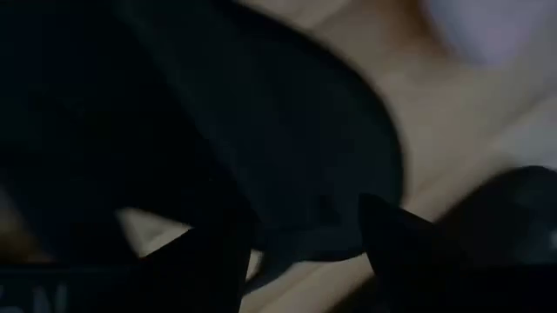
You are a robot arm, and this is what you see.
So how far away from us is the point at (242, 189) in this picture?
[A] 4.5 cm
[B] 29.1 cm
[C] 8.3 cm
[D] 15.6 cm
D
Where along the depth axis is the point at (164, 242), counting from the camera?
[A] 15.6 cm
[B] 31.9 cm
A
So how far is the point at (262, 49) from the point at (242, 189)?
[A] 7.3 cm
[B] 40.6 cm
[C] 13.0 cm
[D] 22.9 cm
A
How far off is the point at (262, 49) from whoever took this picture?
[A] 7.2 cm
[B] 13.5 cm
B
How far away does the point at (414, 197) sit from the point where this was shot?
[A] 136.4 cm
[B] 20.3 cm
[C] 38.4 cm
[D] 72.3 cm
B
